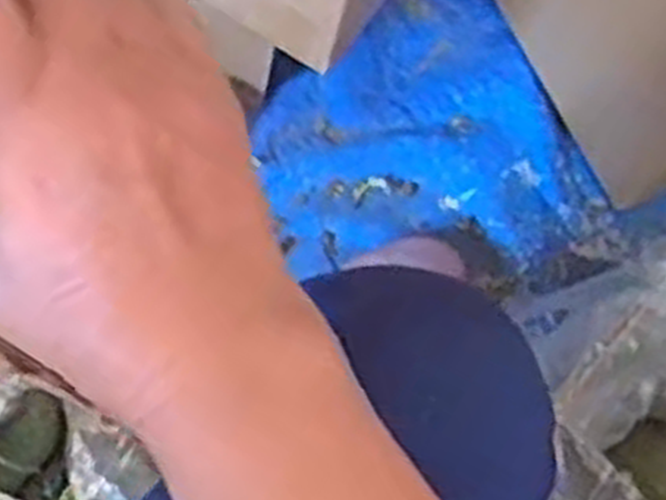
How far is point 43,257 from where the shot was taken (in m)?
0.272

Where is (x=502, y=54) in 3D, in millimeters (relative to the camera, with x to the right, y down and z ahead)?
(137, -158, 889)

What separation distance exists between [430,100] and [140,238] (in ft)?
2.073

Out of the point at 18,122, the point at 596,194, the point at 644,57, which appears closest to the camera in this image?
the point at 18,122

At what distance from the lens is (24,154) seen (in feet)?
0.865

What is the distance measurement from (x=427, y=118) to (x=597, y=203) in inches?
5.79

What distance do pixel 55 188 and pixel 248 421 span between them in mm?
74

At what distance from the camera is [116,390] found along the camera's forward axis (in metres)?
0.276

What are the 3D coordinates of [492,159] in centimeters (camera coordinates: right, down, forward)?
(12.4, -7.2, 86.4)

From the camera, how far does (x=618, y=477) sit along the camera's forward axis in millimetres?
459

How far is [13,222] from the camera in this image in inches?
10.61

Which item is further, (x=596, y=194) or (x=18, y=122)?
(x=596, y=194)

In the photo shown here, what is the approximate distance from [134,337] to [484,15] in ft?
2.242

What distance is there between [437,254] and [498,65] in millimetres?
166

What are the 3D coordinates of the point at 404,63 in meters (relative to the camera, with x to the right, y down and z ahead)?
(0.058, -0.152, 0.892)

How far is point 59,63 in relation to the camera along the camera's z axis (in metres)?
0.268

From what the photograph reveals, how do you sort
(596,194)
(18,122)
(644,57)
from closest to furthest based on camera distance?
1. (18,122)
2. (644,57)
3. (596,194)

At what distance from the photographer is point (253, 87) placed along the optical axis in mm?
857

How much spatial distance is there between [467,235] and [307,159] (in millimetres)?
137

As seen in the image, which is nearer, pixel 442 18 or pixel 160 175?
pixel 160 175

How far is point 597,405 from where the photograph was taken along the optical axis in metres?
0.503

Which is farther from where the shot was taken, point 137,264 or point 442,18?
point 442,18

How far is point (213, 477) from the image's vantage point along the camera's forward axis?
0.271 m
